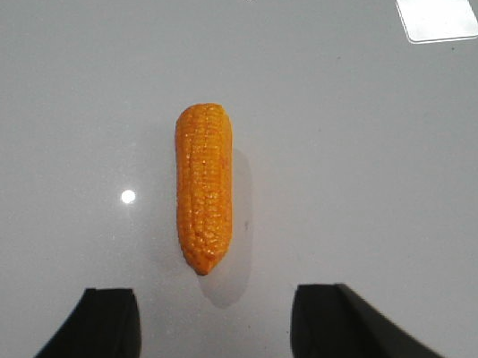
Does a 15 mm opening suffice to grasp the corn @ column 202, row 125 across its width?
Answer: No.
